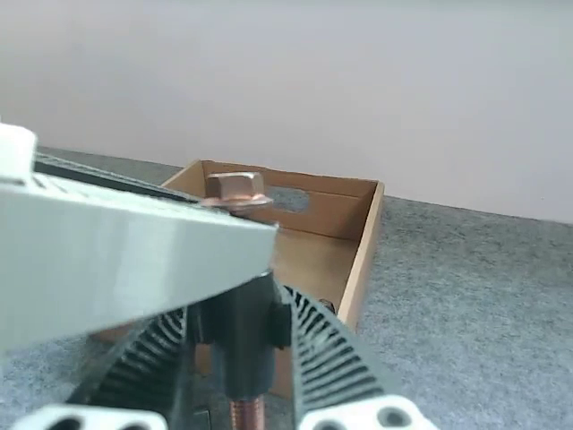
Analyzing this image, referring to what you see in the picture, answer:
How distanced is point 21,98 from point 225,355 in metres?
0.698

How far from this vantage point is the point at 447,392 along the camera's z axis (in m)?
0.253

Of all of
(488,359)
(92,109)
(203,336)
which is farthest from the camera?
(92,109)

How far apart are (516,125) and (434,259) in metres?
0.173

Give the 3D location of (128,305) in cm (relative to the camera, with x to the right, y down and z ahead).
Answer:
(-2.8, 1.6, 7.0)

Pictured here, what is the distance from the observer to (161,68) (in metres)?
0.523

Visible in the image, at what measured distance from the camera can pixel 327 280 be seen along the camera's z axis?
0.358 m

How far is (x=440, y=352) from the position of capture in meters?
0.280

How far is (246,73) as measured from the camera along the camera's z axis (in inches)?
19.21

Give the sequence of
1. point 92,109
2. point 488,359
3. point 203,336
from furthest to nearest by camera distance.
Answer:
point 92,109 → point 488,359 → point 203,336

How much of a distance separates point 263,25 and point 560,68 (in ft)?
1.006

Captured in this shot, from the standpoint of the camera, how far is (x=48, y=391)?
0.884ft

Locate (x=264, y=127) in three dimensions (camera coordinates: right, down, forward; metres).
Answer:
(-0.036, -0.111, 0.513)

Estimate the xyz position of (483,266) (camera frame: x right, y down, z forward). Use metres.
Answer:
(0.172, 0.046, 0.367)

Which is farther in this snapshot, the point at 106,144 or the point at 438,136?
the point at 106,144

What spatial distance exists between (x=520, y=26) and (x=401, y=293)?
278 millimetres

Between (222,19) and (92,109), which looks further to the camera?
(92,109)

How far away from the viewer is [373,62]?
43.7 centimetres

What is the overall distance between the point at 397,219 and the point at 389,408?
15.28 inches

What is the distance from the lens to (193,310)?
0.114 meters

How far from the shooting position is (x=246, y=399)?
0.395 ft

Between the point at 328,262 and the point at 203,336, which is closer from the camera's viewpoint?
the point at 203,336

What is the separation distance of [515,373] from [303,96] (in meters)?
0.351
